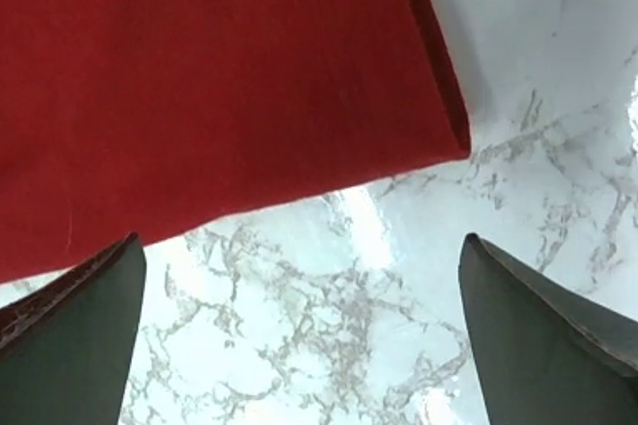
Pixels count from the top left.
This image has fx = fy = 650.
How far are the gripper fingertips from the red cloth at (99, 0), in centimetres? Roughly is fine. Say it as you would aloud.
nine centimetres
